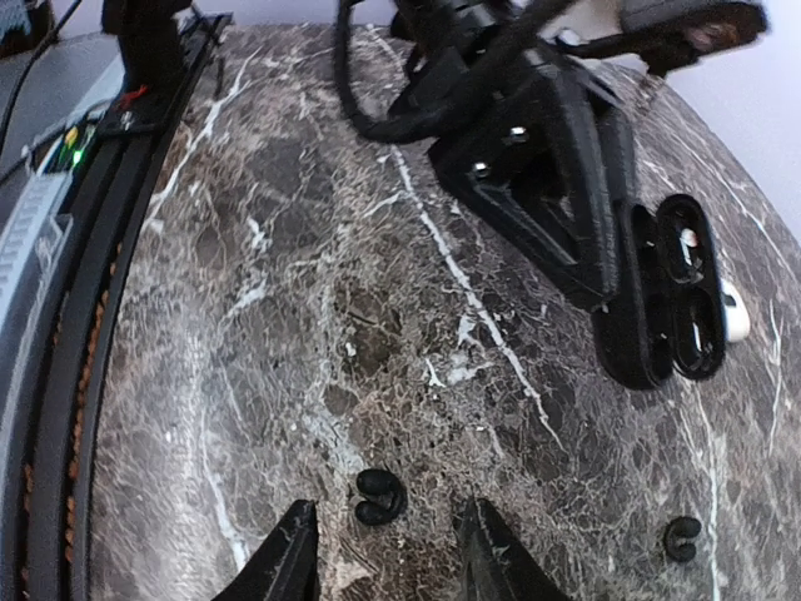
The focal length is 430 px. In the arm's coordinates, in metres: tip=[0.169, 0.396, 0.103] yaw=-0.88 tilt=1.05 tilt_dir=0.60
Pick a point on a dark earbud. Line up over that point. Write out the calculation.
Dark earbud: at (379, 487)
Going straight down, the gripper lands at: (356, 538)
Error right in the image ≈ 0.008 m
Error up in the image ≈ 0.022 m
Image right, in the arm's axes = (cos(yaw), sin(yaw)) = (cos(-0.88), sin(-0.88)) = (0.637, -0.771)
Image up, in the arm's axes = (-sin(yaw), cos(yaw)) = (0.771, 0.637)
Move = error right * image right + error up * image up = 0.008 * (0.637, -0.771) + 0.022 * (0.771, 0.637) = (0.022, 0.008) m
Target = tip + move = (0.169, 0.396) + (0.022, 0.008) = (0.191, 0.404) m
Distance to move = sqrt(0.022^2 + 0.008^2) = 0.023 m
Already lined up (within 0.02 m)? 0.023 >= 0.02, so no
